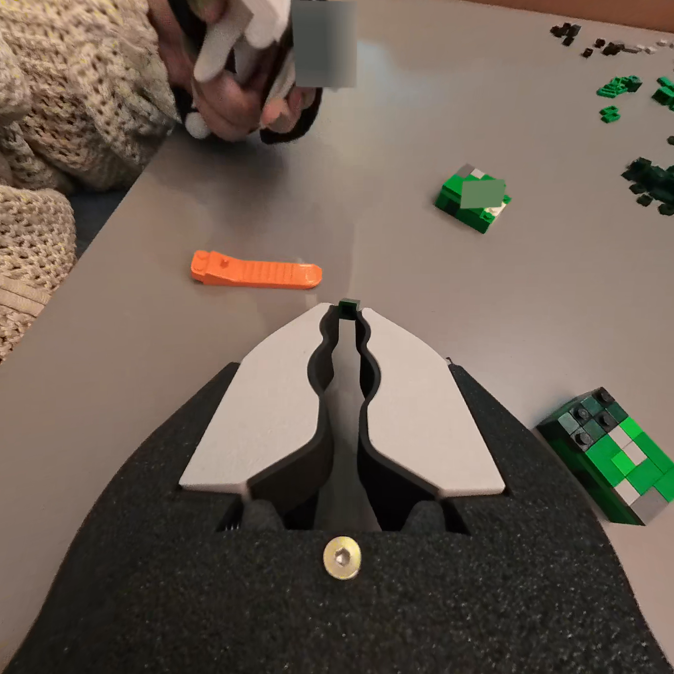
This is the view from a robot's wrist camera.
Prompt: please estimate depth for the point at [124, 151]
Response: about 263 millimetres

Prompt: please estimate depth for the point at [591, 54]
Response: about 334 millimetres

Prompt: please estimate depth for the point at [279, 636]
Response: about 42 millimetres

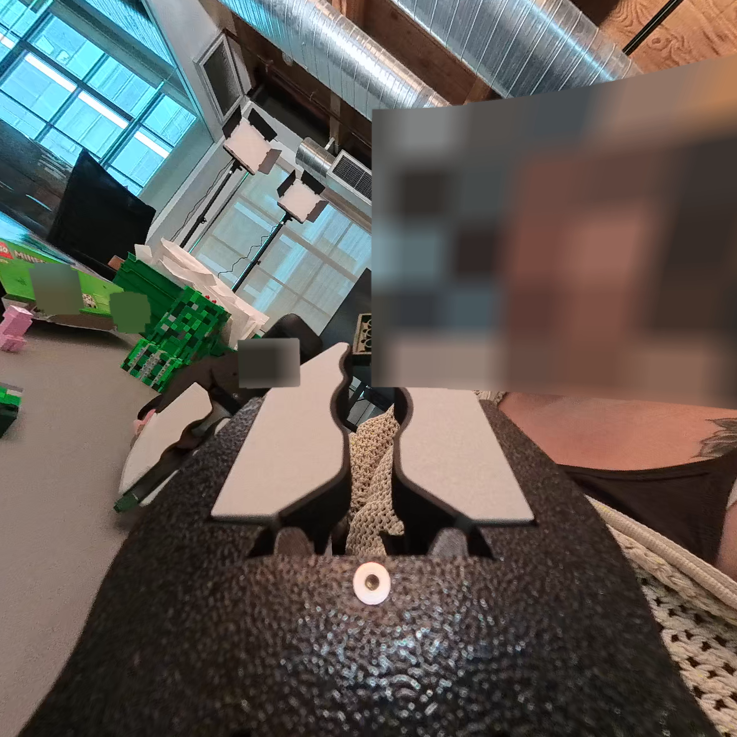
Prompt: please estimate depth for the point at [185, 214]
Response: about 3999 millimetres

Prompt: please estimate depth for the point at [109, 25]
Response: about 3624 millimetres

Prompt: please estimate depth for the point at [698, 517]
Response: about 144 millimetres

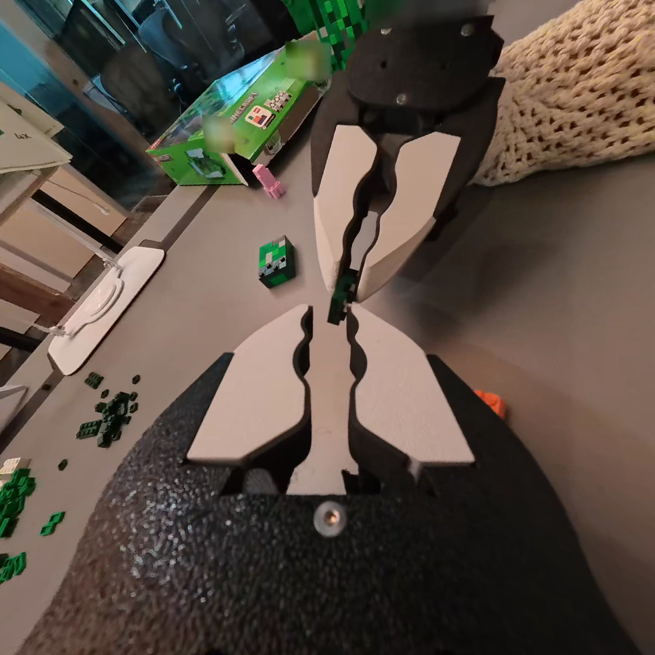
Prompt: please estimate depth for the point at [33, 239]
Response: about 2718 millimetres

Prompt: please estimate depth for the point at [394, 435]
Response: about 68 millimetres

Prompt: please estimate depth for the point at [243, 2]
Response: about 2620 millimetres

